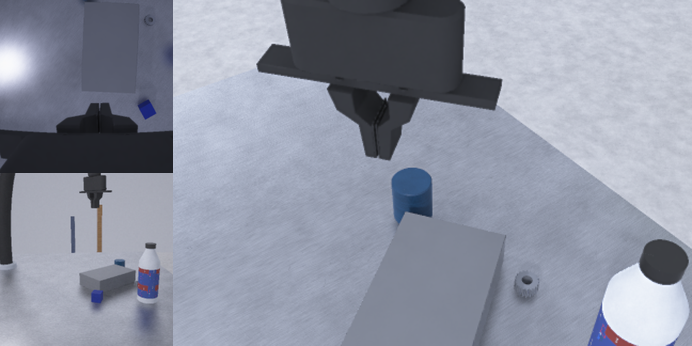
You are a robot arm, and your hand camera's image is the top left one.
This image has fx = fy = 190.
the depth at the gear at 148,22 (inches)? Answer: 14.6 inches.
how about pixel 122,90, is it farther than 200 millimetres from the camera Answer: Yes.
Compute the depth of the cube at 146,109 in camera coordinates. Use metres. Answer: 0.391 metres.
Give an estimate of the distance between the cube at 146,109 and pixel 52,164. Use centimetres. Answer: 34.7 centimetres.
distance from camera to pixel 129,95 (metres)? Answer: 0.418 metres.
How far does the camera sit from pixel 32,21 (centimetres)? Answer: 41.5 centimetres.
